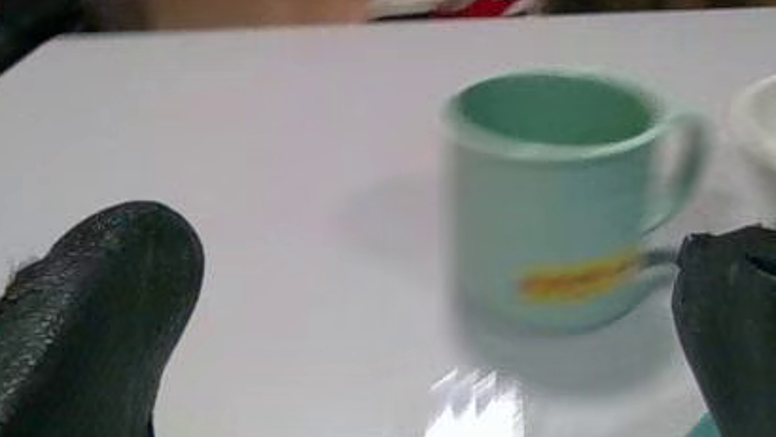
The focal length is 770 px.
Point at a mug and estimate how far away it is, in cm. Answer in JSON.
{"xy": [559, 188], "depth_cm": 26.0}
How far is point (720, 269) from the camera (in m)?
0.089
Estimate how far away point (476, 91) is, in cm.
31.5
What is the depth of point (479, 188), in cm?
27.6
